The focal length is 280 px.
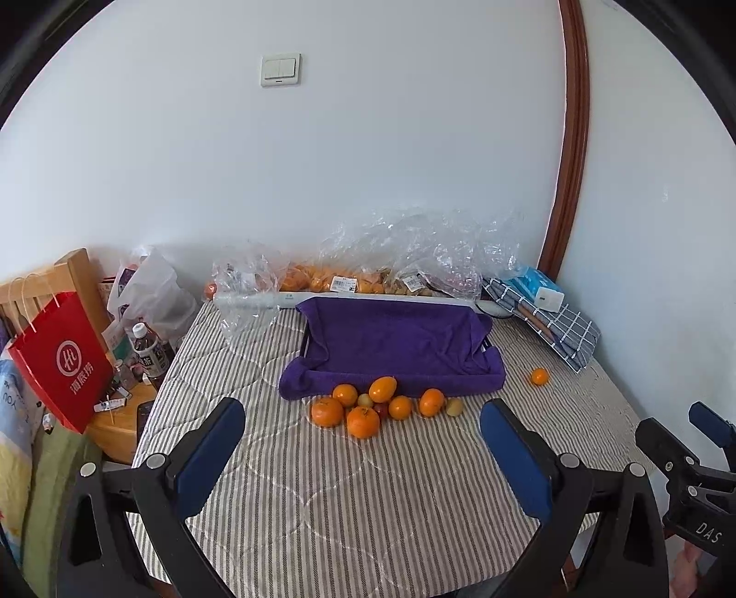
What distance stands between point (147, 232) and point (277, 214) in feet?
1.262

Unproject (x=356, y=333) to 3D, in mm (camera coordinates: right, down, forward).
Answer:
(-14, 26, 525)

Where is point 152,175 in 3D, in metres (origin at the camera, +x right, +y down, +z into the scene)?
(-0.535, -0.365, 0.497)

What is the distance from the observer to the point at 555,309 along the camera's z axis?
59.5 centimetres

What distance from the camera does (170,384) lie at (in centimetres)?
38.2

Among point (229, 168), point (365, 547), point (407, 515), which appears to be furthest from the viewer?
point (229, 168)

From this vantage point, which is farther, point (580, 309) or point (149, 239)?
point (580, 309)

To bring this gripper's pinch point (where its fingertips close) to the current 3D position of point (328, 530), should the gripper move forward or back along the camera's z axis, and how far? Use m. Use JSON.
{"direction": "forward", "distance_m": 0.115}

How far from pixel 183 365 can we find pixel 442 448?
17.50 inches

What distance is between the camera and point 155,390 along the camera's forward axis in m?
0.552

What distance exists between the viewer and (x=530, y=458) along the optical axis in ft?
0.230

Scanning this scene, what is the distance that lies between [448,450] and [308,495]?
19.0cm

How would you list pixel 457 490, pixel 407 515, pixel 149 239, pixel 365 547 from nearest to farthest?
pixel 365 547
pixel 407 515
pixel 457 490
pixel 149 239

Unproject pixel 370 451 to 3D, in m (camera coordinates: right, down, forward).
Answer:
(0.009, 0.170, 0.336)

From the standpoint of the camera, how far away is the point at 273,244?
661mm

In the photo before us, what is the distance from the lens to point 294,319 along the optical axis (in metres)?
0.557

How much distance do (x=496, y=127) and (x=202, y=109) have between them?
0.723 metres

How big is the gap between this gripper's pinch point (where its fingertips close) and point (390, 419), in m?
0.275

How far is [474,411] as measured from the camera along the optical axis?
39.6 cm

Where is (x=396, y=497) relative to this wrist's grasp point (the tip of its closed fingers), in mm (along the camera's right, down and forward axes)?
(38, 174, 153)

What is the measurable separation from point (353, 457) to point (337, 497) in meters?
0.058

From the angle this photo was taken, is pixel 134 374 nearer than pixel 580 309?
Yes

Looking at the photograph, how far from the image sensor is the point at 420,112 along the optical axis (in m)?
0.519

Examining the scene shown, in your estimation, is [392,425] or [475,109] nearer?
[392,425]

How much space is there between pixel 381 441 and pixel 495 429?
280 mm

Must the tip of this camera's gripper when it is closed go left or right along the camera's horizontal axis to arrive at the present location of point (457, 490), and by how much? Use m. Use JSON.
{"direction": "right", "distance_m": 0.116}

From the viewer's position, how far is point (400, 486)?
0.297 metres
